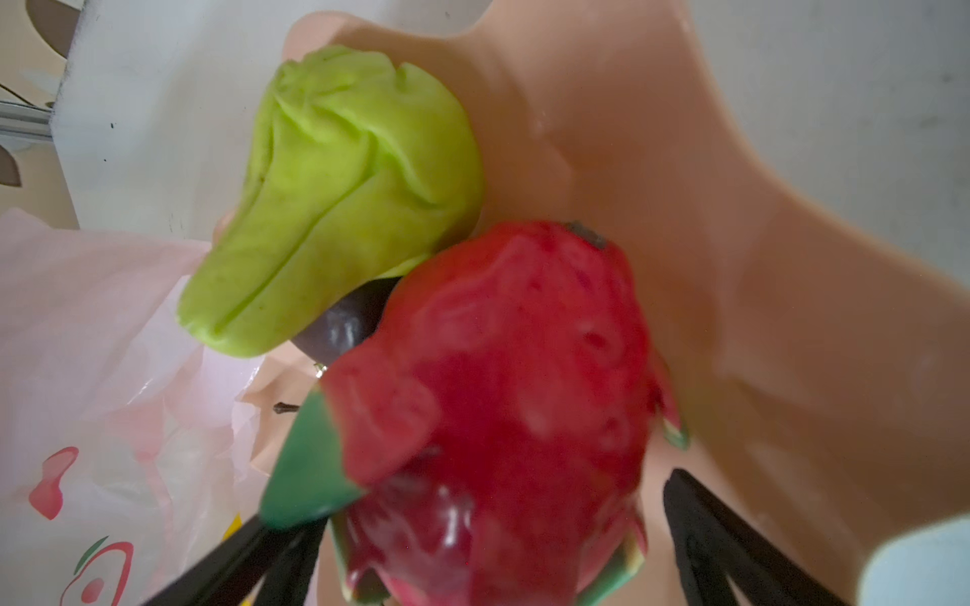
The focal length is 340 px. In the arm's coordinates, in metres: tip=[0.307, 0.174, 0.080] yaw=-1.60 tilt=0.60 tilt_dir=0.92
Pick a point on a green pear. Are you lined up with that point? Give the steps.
Green pear: pixel (341, 200)
Where the gripper would land if it went straight down: (490, 489)
Offset right in the picture ~ -0.035 m
Offset up in the picture ~ 0.074 m
Picture right, in the arm's axes = (cos(yaw), sin(yaw)) = (cos(-1.60), sin(-1.60)) = (-0.029, -1.000)
Picture up, in the arm's axes = (-sin(yaw), cos(yaw)) = (1.000, -0.029)
Move = offset right * picture right + offset up * picture up = -0.035 * (-0.029, -1.000) + 0.074 * (1.000, -0.029) = (0.075, 0.033) m
New position = tip + move = (0.307, 0.174) + (0.075, 0.033) = (0.382, 0.207) m
Length of the move = sqrt(0.075**2 + 0.033**2) = 0.082 m
Lined up (within 0.02 m)? 0.082 >= 0.02, so no
